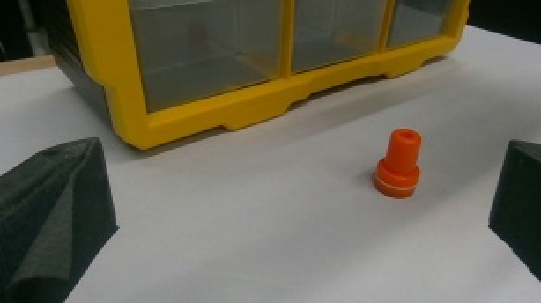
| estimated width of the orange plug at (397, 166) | 2.4 cm |
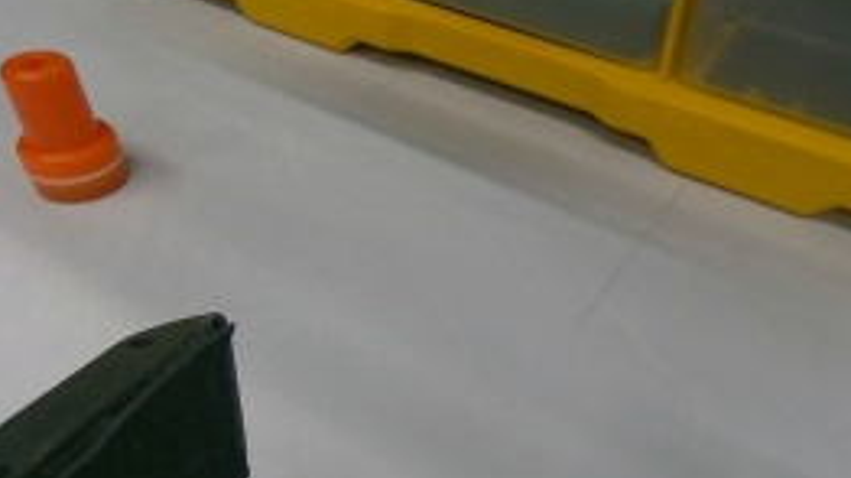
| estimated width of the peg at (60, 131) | 2.4 cm |
